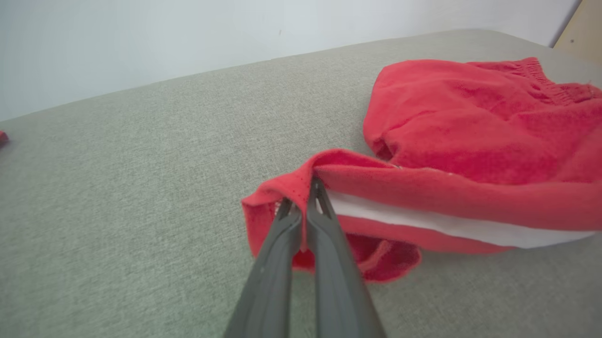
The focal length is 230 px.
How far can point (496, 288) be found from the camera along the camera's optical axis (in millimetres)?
120

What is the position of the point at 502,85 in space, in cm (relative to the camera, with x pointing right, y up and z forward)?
(15.3, 7.2, 16.6)

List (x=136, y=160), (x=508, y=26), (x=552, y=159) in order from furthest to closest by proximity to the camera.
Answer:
1. (x=508, y=26)
2. (x=136, y=160)
3. (x=552, y=159)

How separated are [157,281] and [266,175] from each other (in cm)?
9.0

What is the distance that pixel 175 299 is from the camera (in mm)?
113

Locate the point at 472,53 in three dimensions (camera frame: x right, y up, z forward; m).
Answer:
(0.279, 0.207, 0.356)

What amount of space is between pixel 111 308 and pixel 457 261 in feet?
0.620

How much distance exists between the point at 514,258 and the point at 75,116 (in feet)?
1.306

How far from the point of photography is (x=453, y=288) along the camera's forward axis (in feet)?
0.392

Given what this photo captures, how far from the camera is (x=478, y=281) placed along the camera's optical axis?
12.2cm

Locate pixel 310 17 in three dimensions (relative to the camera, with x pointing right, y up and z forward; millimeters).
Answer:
(19, 350, 478)

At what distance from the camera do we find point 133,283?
0.385 feet

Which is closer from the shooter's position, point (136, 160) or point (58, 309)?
point (58, 309)

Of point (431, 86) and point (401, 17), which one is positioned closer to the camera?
point (431, 86)

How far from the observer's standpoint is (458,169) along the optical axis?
131mm

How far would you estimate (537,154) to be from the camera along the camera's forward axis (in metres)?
0.128

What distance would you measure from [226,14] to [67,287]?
0.471 metres

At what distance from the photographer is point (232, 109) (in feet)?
0.732

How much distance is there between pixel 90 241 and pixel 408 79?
0.831ft

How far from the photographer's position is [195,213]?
14.3cm

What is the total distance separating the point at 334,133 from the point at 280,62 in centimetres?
19.3

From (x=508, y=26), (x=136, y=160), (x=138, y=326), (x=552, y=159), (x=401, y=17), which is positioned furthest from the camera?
(x=508, y=26)

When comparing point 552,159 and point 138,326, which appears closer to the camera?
point 138,326
